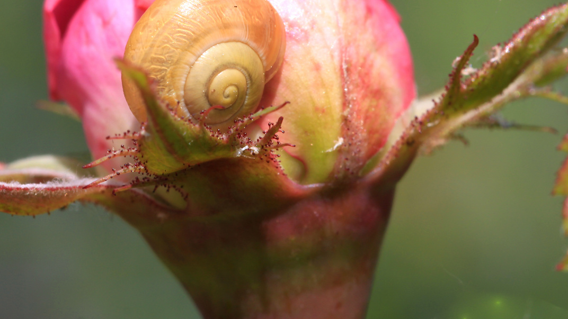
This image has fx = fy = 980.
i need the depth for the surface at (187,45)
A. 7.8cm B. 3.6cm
A
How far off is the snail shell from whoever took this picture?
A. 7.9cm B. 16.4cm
A
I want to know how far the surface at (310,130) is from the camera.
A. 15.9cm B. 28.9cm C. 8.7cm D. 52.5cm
C
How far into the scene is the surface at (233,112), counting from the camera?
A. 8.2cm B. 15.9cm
A
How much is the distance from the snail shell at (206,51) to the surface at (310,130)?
1.4cm
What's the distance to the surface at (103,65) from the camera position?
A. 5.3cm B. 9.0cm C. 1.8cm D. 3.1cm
B
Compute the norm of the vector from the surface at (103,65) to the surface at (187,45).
1.5cm
